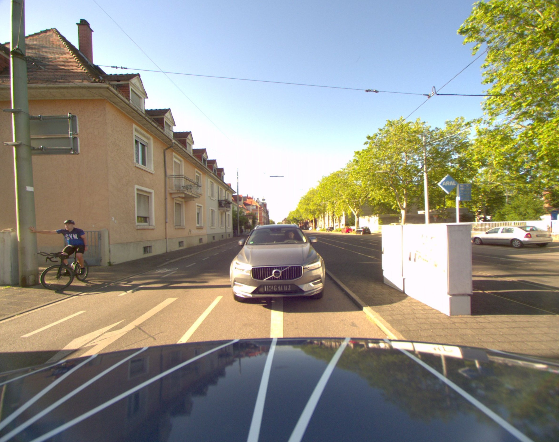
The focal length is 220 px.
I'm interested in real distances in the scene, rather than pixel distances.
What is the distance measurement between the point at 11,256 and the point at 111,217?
3.78m

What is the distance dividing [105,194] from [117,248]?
2389 mm

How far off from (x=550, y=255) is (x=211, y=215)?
2472 centimetres

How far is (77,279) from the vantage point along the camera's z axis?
20.5 feet

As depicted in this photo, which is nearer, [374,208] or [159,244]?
[159,244]

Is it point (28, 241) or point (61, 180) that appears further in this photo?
point (61, 180)

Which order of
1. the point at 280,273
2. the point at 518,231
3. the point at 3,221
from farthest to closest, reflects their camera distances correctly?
the point at 518,231
the point at 3,221
the point at 280,273

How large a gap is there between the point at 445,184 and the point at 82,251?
30396mm

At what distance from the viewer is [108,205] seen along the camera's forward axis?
30.1ft

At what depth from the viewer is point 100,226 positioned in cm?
909

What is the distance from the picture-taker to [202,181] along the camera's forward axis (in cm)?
2112

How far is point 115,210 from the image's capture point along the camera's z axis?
966cm

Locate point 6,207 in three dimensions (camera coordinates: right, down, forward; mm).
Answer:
(-11722, -569, 9012)

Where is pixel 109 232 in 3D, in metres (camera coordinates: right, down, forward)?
(-7.40, 0.51, 9.18)

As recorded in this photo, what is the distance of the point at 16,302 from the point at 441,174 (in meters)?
38.8

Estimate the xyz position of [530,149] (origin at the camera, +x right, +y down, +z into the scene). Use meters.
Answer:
(14.21, -4.02, 12.73)

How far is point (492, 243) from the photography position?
15600 mm

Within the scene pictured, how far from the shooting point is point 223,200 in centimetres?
2671

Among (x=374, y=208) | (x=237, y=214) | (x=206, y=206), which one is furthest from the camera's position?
(x=374, y=208)

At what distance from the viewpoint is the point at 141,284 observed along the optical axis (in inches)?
268

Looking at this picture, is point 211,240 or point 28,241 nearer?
point 28,241

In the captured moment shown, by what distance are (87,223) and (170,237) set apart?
18.3 feet

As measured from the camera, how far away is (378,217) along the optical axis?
43222 mm
